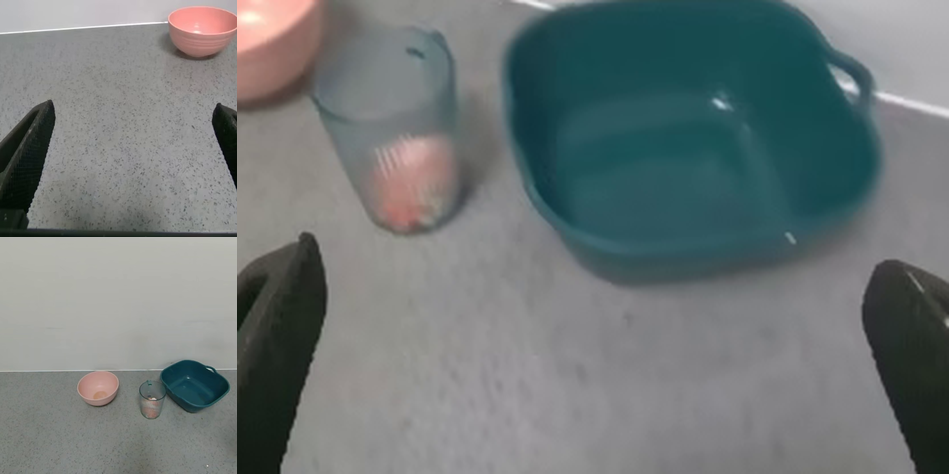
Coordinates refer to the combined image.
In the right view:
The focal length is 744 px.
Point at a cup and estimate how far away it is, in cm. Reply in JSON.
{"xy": [385, 121], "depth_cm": 41.2}
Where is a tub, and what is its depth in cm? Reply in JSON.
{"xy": [687, 133], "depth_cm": 53.8}
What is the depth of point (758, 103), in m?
0.521
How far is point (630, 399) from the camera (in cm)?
43.3
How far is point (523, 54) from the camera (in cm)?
48.6
